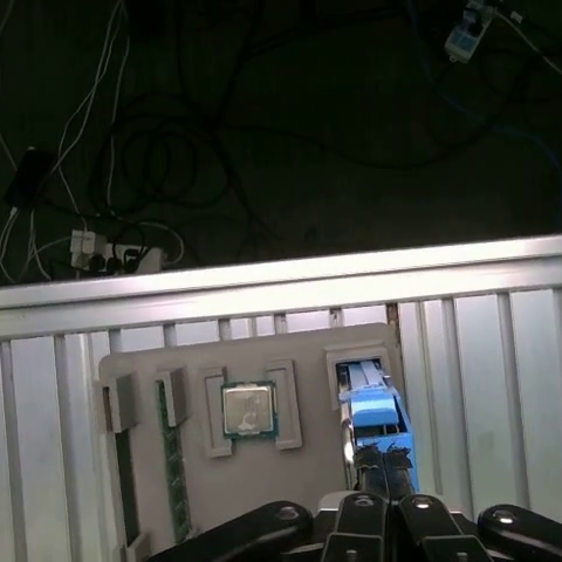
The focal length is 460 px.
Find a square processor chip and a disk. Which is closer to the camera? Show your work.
Square processor chip: at (248, 410), depth ~ 30.7 cm
Disk: at (371, 410), depth ~ 16.6 cm
Depths: 16.6 < 30.7
Closer: disk
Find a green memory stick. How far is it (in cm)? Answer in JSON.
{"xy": [175, 470], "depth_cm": 30.2}
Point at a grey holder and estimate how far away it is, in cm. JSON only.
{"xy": [314, 470], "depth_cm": 31.8}
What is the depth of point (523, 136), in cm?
115.7
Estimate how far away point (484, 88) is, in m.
1.157
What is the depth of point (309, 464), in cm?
31.8
